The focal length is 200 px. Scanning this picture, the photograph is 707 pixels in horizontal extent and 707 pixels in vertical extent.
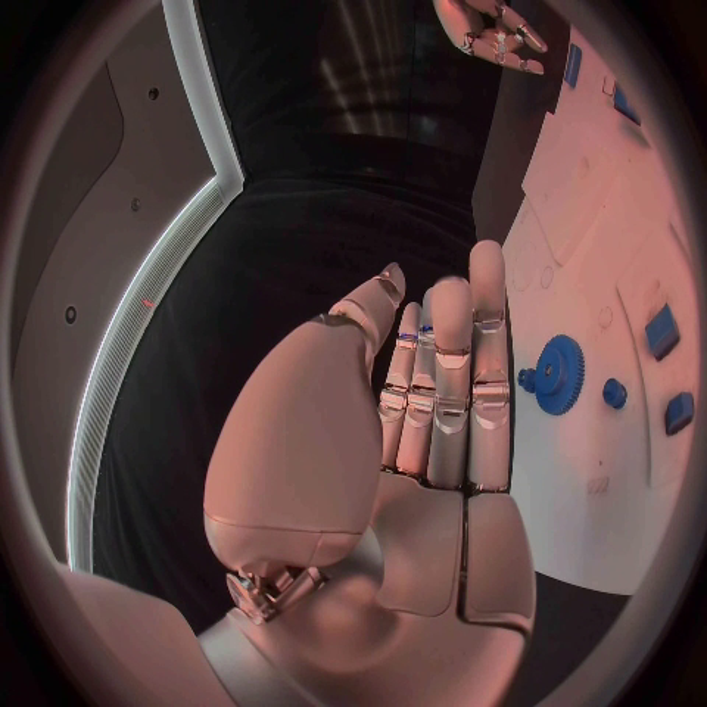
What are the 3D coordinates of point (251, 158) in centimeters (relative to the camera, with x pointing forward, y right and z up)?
(114.4, -81.1, 121.7)

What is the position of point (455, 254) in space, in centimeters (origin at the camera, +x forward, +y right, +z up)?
(83.7, 46.8, 38.3)

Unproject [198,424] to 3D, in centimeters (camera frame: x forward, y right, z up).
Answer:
(70.0, -69.0, -24.3)

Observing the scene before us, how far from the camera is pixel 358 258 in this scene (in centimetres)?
87.0

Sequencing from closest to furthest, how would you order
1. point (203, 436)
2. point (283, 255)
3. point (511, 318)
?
point (511, 318), point (203, 436), point (283, 255)

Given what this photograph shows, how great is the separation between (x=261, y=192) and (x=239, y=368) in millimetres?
1112

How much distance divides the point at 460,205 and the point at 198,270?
165.1 centimetres

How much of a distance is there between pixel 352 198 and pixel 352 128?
34.0 centimetres

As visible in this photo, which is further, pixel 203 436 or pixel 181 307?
pixel 181 307

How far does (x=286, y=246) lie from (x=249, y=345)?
0.457 m

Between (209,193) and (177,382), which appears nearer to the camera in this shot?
(177,382)

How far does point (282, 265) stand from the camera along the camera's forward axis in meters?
0.912

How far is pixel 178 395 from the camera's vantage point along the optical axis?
29.36 inches

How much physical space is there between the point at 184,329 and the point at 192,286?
26.4cm

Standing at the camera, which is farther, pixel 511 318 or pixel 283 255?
pixel 283 255

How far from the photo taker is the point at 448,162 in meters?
0.821

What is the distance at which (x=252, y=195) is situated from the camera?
121.1 cm

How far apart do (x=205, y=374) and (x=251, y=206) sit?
98.2 cm

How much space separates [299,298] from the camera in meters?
0.834

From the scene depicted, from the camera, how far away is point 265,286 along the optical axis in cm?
88.2

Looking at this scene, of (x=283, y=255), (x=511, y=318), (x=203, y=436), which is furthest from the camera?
(x=283, y=255)

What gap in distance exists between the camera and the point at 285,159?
1.121 meters

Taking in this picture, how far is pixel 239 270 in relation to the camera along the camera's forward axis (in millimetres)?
951
